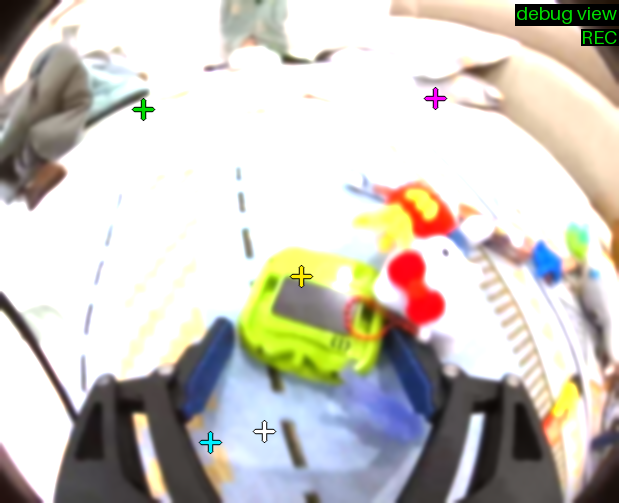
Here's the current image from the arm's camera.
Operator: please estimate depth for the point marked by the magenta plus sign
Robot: about 43.9 cm
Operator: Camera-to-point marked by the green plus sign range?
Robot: about 40.1 cm
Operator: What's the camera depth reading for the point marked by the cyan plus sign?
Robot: about 7.9 cm
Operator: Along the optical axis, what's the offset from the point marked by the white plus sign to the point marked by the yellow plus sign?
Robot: about 3.3 cm
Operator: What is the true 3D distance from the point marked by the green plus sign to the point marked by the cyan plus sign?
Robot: about 66.7 cm
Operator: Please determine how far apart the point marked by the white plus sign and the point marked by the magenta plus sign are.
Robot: about 69.2 cm
